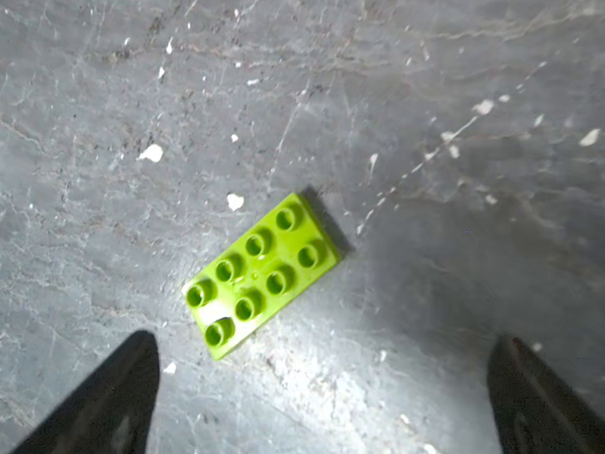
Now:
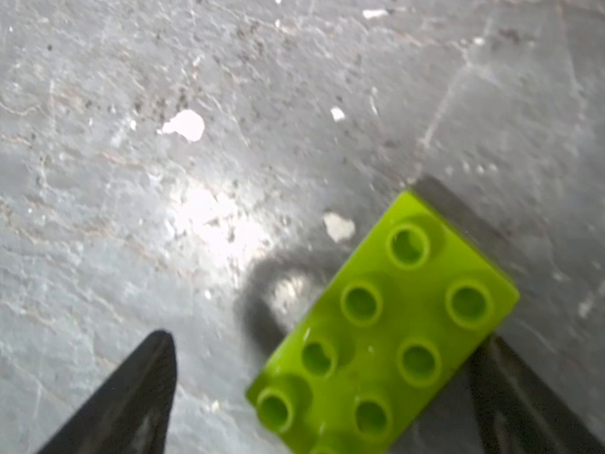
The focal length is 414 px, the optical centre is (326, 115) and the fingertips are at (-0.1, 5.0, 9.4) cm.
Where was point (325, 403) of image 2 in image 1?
[221, 295]
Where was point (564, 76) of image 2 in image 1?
[344, 106]
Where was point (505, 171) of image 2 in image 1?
[318, 159]
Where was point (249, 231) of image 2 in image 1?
[186, 211]
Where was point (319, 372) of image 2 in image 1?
[223, 280]
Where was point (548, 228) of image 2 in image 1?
[340, 187]
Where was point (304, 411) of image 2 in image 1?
[211, 300]
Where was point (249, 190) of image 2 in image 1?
[186, 186]
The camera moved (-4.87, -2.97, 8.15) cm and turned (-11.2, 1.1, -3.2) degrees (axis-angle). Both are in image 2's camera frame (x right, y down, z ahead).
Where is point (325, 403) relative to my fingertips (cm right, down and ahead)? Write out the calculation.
Same point in image 1: (221, 295)
Lens distortion: small
Corrected for the turn = (221, 295) rotated by (11.2, -1.1, 3.2) degrees = (212, 200)
Disparity in y = 200 - 403 = -203 px
Pixels from centre = 200 - 115 = 85 px
Depth = (focal length * move down - pixels from centre * move ahead) / disparity = (414 * (-2.97) - 85 * 8.15) / (-203) = (-1229.58 - 692.75) / (-203) = -1922.33 / (-203) = 9.5 cm
Right of the camera: about 0.0 cm
Down from the camera: about 6.2 cm
Offset = (right, down, depth) - fingertips = (0.0, 6.2, 9.5) - (-0.1, 5.0, 9.4) = (0.1, 1.2, 0.1) cm
Between the fingers? maybe
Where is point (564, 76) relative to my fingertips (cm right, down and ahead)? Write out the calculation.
Same point in image 1: (344, 106)
Lens distortion: small
Corrected for the turn = (344, 106) rotated by (11.2, -1.1, 3.2) degrees = (339, 25)
Disparity in x = 339 - 564 = -225 px
Pixels from centre = 339 - 326 = 13 px
Depth = (focal length * move right - pixels from centre * move ahead) / disparity = (414 * (-4.87) - 13 * 8.15) / (-225) = (-2016.18 - 105.95) / (-225) = -2122.13 / (-225) = 9.4 cm
Right of the camera = (x - centre x) * depth / focal length = (564 - 326) * 9.4 / 414 = 5.4 cm
Down from the camera = (y - centre y) * depth / focal length = (76 - 115) * 9.4 / 414 = -0.9 cm
Offset = (right, down, depth) - fingertips = (5.4, -0.9, 9.4) - (-0.1, 5.0, 9.4) = (5.5, -5.9, 0.0) cm
Between the fingers? no
